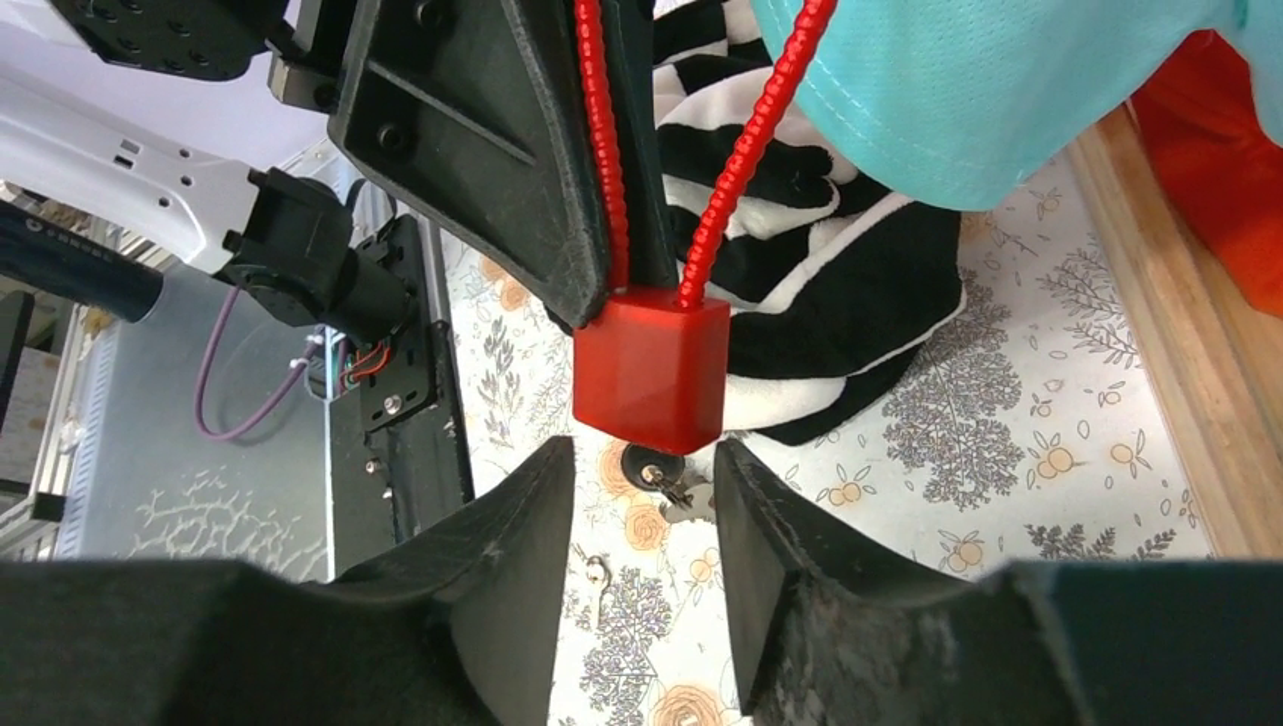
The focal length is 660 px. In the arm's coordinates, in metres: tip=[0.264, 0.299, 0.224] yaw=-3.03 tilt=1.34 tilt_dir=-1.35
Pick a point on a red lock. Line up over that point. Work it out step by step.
Red lock: pixel (652, 347)
Going straight down, the gripper lands at: (644, 450)
Error right in the image ≈ 0.014 m
Error up in the image ≈ 0.014 m
Image right, in the arm's axes = (cos(yaw), sin(yaw)) = (cos(-3.03), sin(-3.03)) = (-0.994, -0.111)
Image up, in the arm's axes = (-sin(yaw), cos(yaw)) = (0.111, -0.994)
Move = error right × image right + error up × image up = 0.014 × (-0.994, -0.111) + 0.014 × (0.111, -0.994) = (-0.012, -0.015) m
New position = tip + move = (0.264, 0.299) + (-0.012, -0.015) = (0.252, 0.284) m
Length of the move = √((-0.012)² + (-0.015)²) = 0.019 m
Lined up already (within 0.02 m)? 0.019 < 0.02, so yes
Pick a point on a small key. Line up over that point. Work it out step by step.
Small key: pixel (595, 566)
Going straight down, the gripper lands at: (644, 450)
Error right in the image ≈ -0.138 m
Error up in the image ≈ 0.013 m, ignoring height (the point only appears below the landing spot because of the viewpoint)
Image right, in the arm's axes = (cos(yaw), sin(yaw)) = (cos(-3.03), sin(-3.03)) = (-0.994, -0.111)
Image up, in the arm's axes = (-sin(yaw), cos(yaw)) = (0.111, -0.994)
Move = error right × image right + error up × image up = -0.138 × (-0.994, -0.111) + 0.013 × (0.111, -0.994) = (0.139, 0.002) m
New position = tip + move = (0.264, 0.299) + (0.139, 0.002) = (0.403, 0.301) m
Length of the move = √(0.139² + 0.002²) = 0.139 m
Lined up already (within 0.02 m)? 0.139 ≥ 0.02, so no
